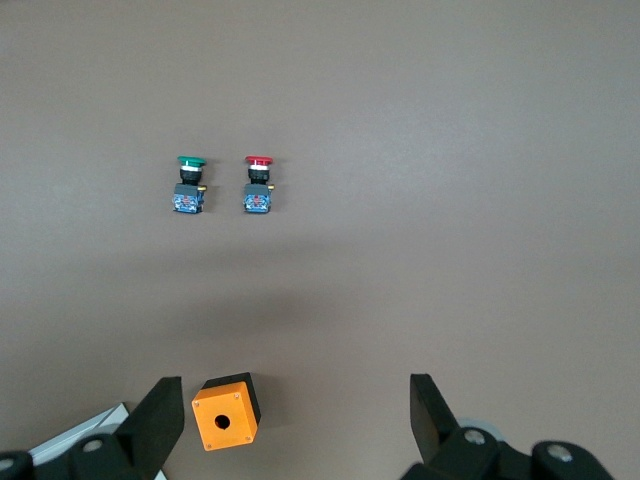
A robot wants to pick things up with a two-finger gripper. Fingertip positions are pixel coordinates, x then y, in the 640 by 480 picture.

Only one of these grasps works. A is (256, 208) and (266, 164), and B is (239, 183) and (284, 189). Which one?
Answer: B

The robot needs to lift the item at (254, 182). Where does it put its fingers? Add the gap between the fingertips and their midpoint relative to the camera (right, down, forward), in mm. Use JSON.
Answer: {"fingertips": [[241, 183], [281, 186]], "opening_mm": 58, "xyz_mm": [-87, -81, 554]}

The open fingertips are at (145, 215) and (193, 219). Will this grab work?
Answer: No

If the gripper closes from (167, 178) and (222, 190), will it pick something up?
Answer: Yes

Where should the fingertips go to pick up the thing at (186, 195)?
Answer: [[174, 182], [214, 189]]

